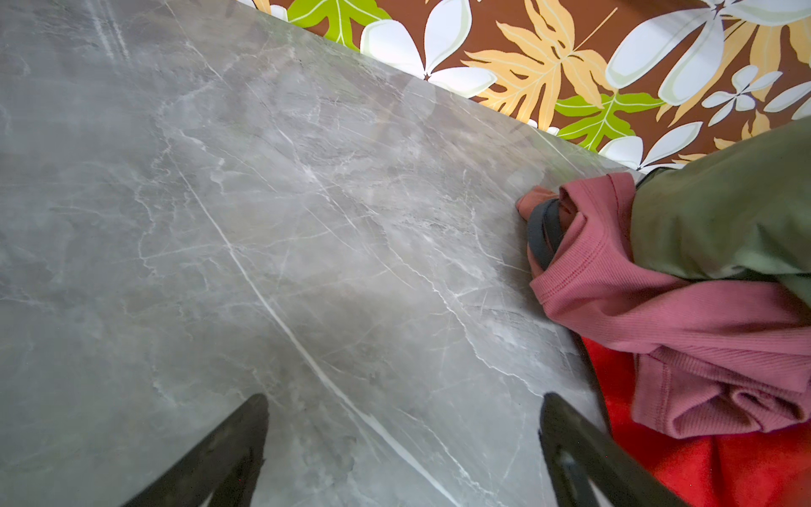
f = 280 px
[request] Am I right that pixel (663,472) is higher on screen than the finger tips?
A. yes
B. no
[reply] B
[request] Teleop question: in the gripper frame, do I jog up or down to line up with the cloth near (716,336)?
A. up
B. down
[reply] B
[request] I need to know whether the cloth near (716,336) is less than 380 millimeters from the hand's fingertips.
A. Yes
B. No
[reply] A
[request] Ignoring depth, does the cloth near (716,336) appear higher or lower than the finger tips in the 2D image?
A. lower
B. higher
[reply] B
